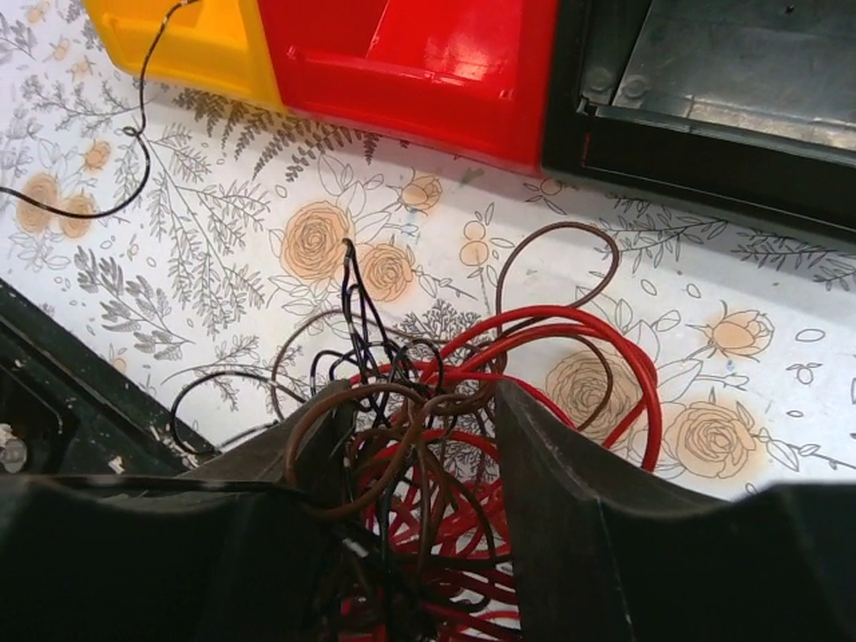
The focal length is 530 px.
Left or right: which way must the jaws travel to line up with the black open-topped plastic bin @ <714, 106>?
right
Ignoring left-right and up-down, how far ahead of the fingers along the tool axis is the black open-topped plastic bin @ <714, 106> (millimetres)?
110
